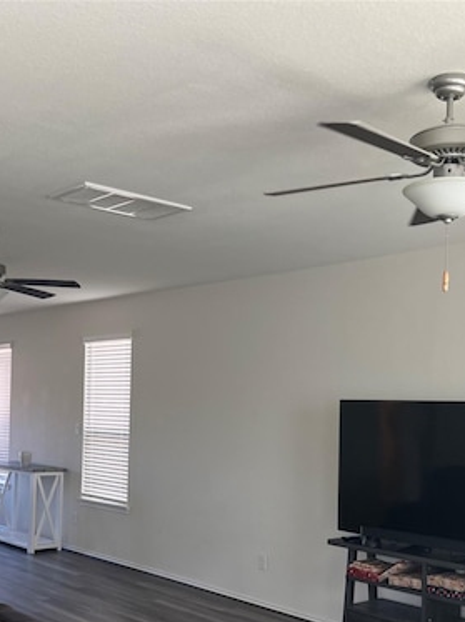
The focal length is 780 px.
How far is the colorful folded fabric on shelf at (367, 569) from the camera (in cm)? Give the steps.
Edge pixels: (348, 565), (391, 567)
Actual span ~ 27.5 cm
Span in pixels = sqrt((391 - 348)**2 + (567 - 565)**2) = 43 px
Distance = focal length * actual span / span in pixels = 780 * 27.5 / 43 = 498.8 cm
